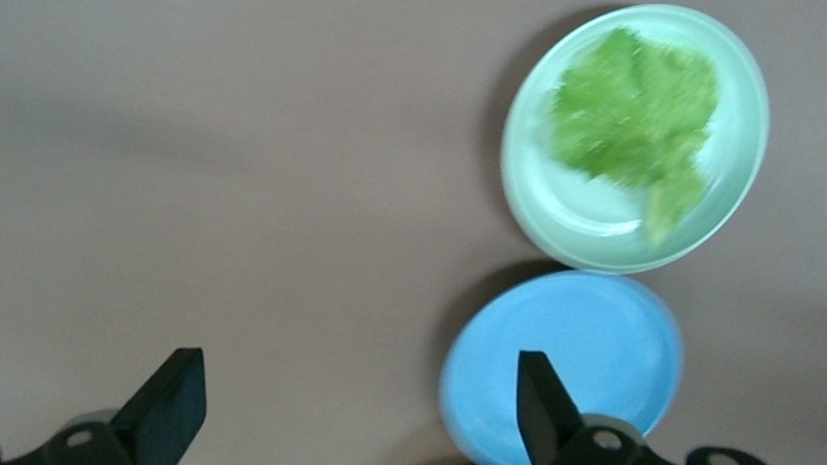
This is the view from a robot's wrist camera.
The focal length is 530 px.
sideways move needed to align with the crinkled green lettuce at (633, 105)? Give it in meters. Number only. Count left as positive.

-0.187

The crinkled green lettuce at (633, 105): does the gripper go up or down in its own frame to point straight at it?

up

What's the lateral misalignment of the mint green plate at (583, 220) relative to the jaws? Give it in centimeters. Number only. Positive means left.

-16.0

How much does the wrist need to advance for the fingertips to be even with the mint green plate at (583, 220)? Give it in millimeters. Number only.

257

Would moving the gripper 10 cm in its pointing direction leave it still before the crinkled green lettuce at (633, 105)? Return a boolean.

true

